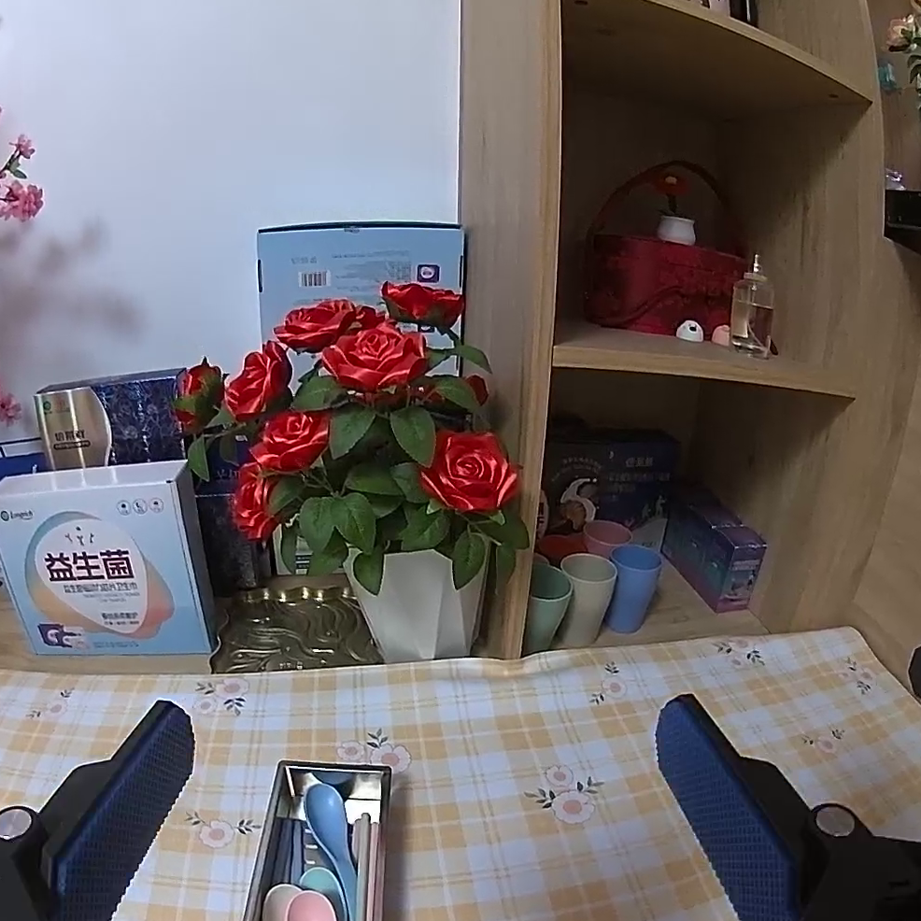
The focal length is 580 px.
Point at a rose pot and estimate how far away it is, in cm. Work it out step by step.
Location: (417, 614)
Edges: (363, 610), (481, 601)
Size in pixels = √((481 - 363)² + (610 - 601)²) = 118 px
True size ≈ 12.8 cm
Distance from the camera = focal length · true size / size in pixels = 580 · 12.8 / 118 = 62.9 cm
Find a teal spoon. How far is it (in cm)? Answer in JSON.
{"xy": [318, 879], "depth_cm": 36.8}
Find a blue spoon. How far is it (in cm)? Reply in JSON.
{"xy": [323, 803], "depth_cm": 44.1}
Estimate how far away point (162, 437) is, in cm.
66.0
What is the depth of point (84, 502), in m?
0.57
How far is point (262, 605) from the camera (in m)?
0.78
